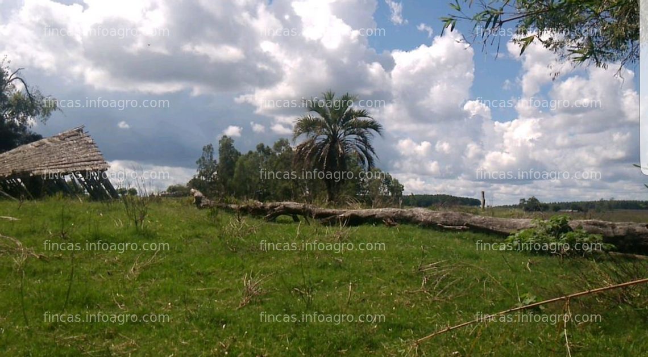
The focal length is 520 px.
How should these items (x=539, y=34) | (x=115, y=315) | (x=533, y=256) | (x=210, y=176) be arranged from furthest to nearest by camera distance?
(x=210, y=176) → (x=533, y=256) → (x=115, y=315) → (x=539, y=34)

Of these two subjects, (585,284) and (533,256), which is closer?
(585,284)

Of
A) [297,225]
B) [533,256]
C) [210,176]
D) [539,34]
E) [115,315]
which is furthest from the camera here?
[210,176]

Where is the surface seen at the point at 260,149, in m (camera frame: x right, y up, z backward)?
(-5.23, 2.39, -43.12)

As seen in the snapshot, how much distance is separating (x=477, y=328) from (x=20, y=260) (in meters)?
7.48

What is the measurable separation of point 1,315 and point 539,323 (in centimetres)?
704

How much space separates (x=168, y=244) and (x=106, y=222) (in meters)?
2.84

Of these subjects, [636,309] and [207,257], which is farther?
[207,257]

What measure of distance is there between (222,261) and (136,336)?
10.1 feet

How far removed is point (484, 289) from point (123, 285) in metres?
5.63

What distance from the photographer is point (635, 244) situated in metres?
11.5

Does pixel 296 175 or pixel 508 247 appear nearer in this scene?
pixel 508 247

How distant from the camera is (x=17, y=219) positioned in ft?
40.1

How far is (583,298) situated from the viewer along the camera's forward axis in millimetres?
7000

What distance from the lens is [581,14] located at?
6012mm

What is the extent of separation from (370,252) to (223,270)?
2971 millimetres

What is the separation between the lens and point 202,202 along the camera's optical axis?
17.0 metres

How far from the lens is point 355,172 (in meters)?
25.5

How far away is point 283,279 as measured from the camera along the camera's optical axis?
839 centimetres

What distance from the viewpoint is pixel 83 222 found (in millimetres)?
12430

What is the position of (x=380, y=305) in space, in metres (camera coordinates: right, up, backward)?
(0.81, -1.81, -7.46)

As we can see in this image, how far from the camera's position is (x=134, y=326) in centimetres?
672

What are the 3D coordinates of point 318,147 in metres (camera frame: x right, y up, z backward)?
(-0.27, 1.39, -23.59)
